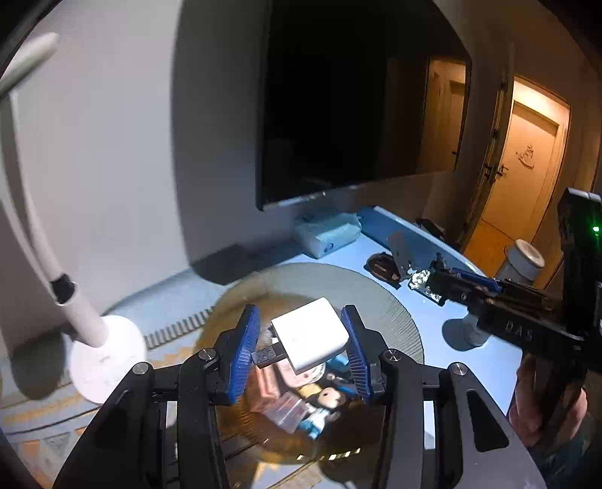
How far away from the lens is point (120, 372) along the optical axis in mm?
217

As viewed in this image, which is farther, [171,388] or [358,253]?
[358,253]

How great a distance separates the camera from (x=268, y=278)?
340 mm

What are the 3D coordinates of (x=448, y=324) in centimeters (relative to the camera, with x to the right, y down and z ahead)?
(28.7, 13.8, 35.6)

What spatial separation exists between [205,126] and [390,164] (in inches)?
14.50

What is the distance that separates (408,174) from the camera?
0.517m

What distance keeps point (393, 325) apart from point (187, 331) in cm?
30.8

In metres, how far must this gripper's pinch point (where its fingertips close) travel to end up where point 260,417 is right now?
0.165

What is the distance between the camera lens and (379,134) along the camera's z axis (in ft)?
1.205

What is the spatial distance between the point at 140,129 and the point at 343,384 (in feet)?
1.373

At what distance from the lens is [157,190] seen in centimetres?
28.3

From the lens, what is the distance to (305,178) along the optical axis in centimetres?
31.6

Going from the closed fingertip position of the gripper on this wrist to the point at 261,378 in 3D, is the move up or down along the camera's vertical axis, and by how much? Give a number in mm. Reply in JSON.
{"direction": "down", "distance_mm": 104}

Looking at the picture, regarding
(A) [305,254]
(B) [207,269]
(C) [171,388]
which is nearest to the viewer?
(C) [171,388]

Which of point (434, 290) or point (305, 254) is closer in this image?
point (434, 290)

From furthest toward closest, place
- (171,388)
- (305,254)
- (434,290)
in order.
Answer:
1. (305,254)
2. (434,290)
3. (171,388)

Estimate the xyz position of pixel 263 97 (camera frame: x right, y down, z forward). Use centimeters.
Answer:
(-3.9, -17.2, 21.6)

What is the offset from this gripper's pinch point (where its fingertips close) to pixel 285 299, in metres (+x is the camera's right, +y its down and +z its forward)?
(-0.021, 0.044, 0.242)

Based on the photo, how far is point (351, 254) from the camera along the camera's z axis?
1.676 feet

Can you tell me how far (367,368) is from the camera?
0.236 ft

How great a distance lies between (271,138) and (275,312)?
0.249 m

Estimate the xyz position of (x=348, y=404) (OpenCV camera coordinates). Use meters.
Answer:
(0.057, 0.171, 0.212)

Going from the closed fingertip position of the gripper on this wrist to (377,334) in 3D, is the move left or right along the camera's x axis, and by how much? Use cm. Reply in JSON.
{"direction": "right", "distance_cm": 3.4}

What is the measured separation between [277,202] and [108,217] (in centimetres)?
25.1

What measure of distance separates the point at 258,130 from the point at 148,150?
0.510 ft

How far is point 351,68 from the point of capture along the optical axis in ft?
0.826
